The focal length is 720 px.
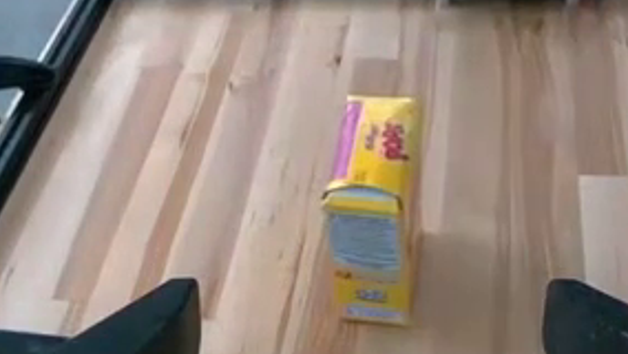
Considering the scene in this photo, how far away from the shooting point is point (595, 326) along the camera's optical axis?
8.9 centimetres

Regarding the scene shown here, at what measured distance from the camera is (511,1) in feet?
2.00

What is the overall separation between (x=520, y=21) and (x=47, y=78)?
1.284ft

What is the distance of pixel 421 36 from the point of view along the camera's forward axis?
59.5 cm

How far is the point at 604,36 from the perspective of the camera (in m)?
0.56

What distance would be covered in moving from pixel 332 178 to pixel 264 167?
0.605 feet

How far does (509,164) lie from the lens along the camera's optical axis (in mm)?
495

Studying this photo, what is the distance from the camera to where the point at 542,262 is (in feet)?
1.45

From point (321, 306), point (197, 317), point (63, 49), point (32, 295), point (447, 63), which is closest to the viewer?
point (197, 317)

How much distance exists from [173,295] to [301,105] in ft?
1.53

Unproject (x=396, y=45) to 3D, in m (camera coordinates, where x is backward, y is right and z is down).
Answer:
(-0.593, 0.068, -0.108)

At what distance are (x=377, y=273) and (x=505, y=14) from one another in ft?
1.03

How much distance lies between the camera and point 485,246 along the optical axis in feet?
1.49

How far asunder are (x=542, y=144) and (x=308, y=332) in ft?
0.70

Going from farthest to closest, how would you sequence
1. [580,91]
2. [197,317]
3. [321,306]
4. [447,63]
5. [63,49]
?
[63,49], [447,63], [580,91], [321,306], [197,317]

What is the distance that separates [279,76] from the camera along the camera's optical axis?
588 millimetres

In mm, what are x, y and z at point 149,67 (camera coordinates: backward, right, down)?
(-617, -141, -94)

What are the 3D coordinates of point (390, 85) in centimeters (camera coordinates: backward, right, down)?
(-56.2, 6.0, -7.2)

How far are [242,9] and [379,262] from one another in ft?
1.16

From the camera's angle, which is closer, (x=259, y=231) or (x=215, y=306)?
(x=215, y=306)

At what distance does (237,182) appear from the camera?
518 millimetres

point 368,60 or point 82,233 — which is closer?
point 82,233

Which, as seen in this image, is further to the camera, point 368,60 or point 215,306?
point 368,60
